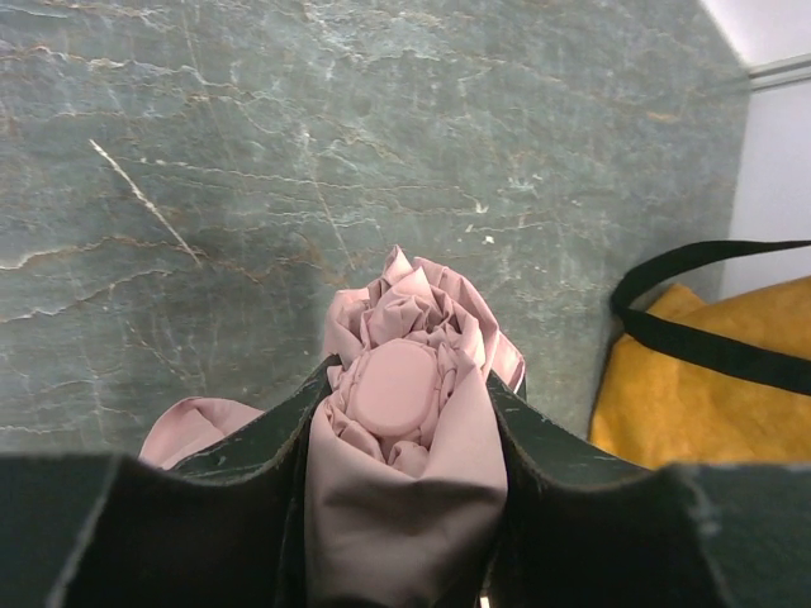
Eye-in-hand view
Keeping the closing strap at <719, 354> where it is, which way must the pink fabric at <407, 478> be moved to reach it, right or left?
Right

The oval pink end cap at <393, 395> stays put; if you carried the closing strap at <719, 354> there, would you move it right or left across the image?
Left

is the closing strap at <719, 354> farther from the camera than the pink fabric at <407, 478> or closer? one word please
Farther

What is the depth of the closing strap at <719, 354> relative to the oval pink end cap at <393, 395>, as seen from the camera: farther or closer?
Farther

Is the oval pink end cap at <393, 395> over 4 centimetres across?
No

